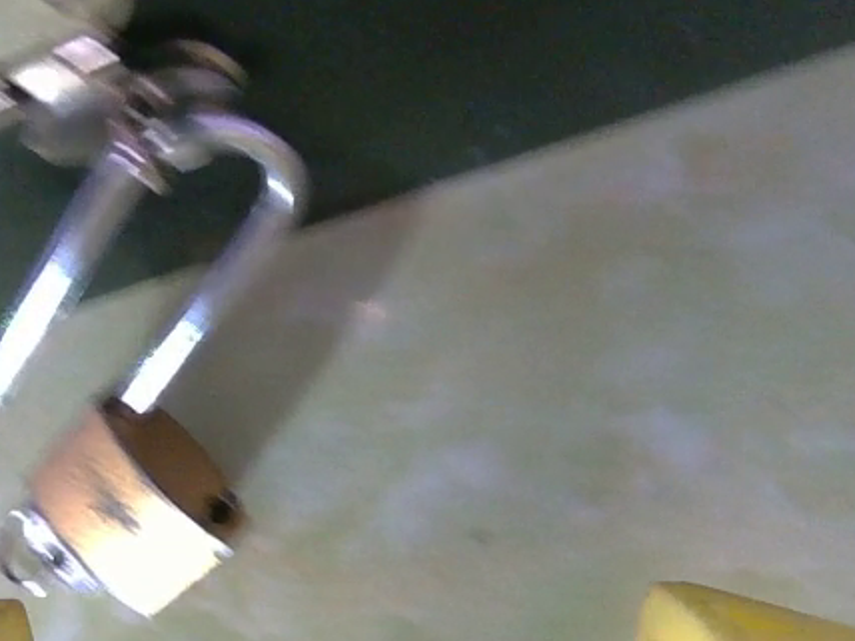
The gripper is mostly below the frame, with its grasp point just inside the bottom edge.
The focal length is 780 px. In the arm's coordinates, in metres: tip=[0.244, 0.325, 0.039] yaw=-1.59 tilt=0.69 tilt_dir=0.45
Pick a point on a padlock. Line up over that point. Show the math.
Padlock: pixel (132, 526)
Spot straight below the gripper: (400, 591)
Error right in the picture ≈ -0.035 m
Error up in the picture ≈ 0.011 m
Picture right, in the arm's axes = (cos(yaw), sin(yaw)) = (cos(-1.59), sin(-1.59)) = (-0.019, -1.000)
Picture up, in the arm's axes = (-sin(yaw), cos(yaw)) = (1.000, -0.019)
Move = error right × picture right + error up × picture up = -0.035 × (-0.019, -1.000) + 0.011 × (1.000, -0.019) = (0.012, 0.035) m
Goal = tip + move = (0.244, 0.325) + (0.012, 0.035) = (0.256, 0.360) m
Distance to move = √(0.012² + 0.035²) = 0.037 m
Lined up before moving (within 0.02 m)? 0.037 ≥ 0.02, so no
